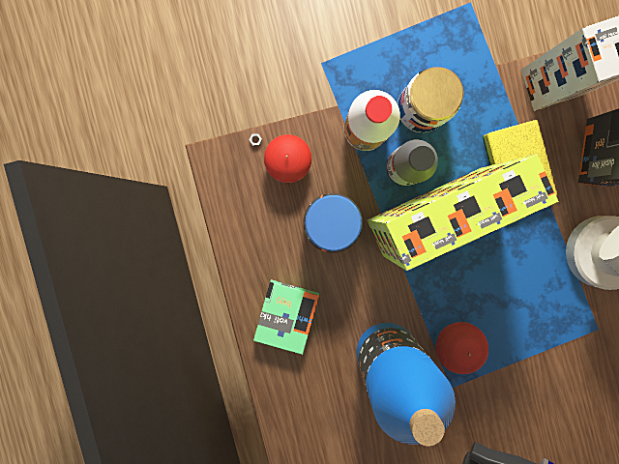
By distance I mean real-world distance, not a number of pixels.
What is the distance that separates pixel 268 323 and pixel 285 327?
2.5 cm

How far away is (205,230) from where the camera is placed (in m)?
1.487

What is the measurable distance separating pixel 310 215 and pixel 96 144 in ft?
2.987

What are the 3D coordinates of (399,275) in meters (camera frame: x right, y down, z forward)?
(0.130, 0.062, 0.872)

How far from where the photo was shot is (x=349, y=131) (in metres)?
0.788

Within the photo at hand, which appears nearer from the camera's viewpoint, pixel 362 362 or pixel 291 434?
pixel 362 362

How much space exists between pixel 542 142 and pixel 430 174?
190mm

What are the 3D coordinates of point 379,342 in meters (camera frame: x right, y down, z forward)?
(0.089, 0.141, 0.768)

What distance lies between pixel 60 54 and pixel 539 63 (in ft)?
3.785

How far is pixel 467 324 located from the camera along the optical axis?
833 mm

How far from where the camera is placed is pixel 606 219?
83.2 centimetres

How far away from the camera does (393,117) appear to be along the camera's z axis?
72.7 centimetres

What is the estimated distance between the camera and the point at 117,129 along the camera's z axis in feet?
4.854

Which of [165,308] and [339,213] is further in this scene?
[165,308]

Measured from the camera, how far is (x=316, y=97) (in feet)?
4.842

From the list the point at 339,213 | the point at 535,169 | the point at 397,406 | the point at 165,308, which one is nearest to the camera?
the point at 397,406

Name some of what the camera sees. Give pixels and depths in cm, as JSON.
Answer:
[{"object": "bottle", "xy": [371, 120], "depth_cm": 69.9}, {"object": "box", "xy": [462, 211], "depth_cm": 65.0}]

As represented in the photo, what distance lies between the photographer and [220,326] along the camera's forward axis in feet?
4.905
